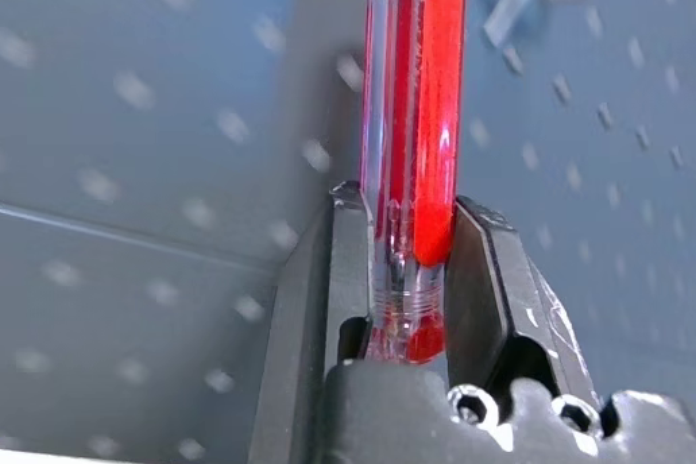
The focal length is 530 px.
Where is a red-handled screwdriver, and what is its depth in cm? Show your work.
Position in the image: (405, 126)
Edge pixels: (362, 162), (456, 167)
Size in the image = √((456 - 362)² + (167 - 162)²) = 94 px
Actual size ≈ 2.0 cm
Depth = focal length × actual size / size in the image = 530 × 2.0 / 94 = 11.3 cm
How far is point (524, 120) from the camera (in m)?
0.169
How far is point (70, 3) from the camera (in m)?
0.112
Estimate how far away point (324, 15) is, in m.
0.135
